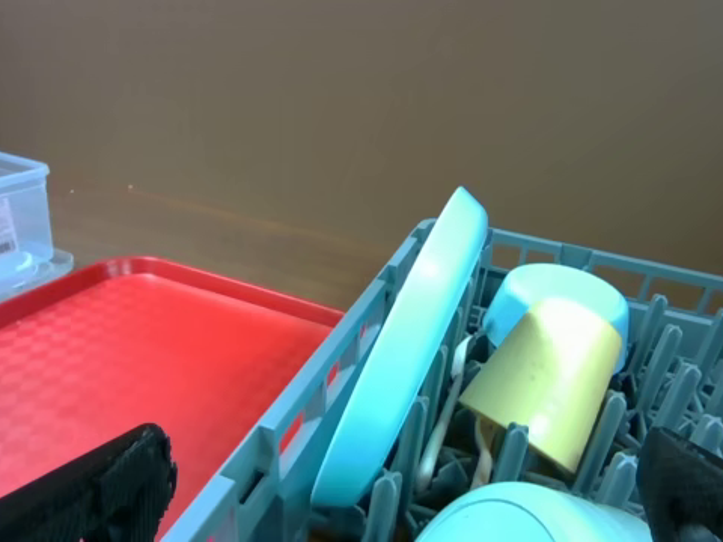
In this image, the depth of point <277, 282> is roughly 54.7 cm.
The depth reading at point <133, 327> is 44.5 cm.
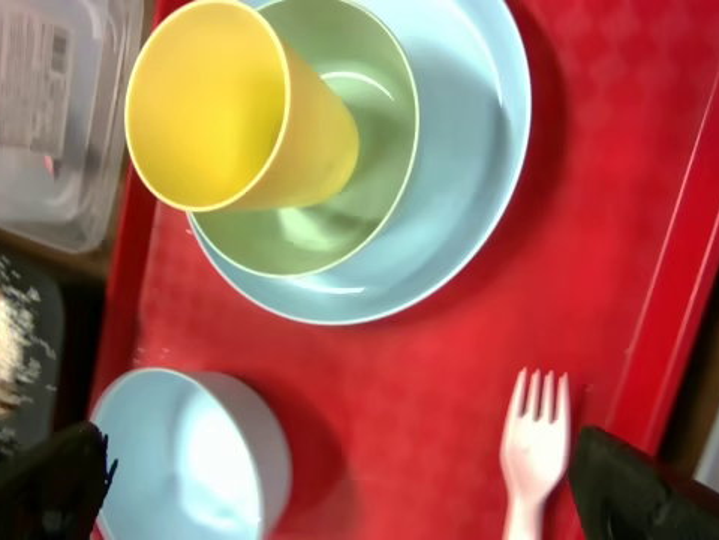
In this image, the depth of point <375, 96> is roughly 23.9 cm.
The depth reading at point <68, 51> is 28.6 cm.
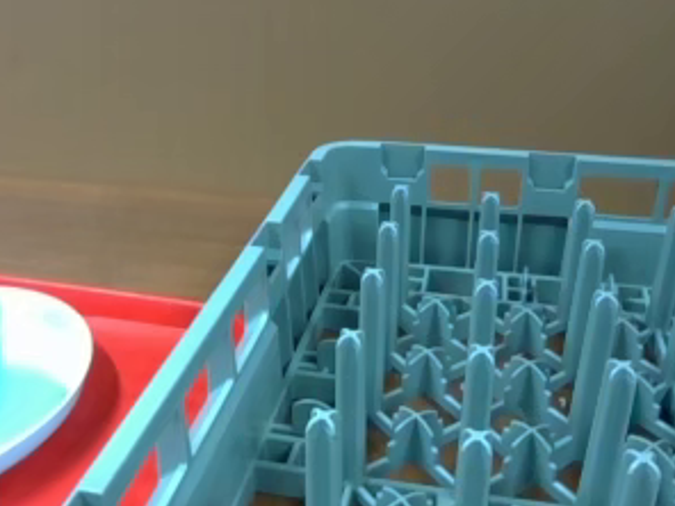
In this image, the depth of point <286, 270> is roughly 39.4 cm.
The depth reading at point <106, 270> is 54.0 cm.
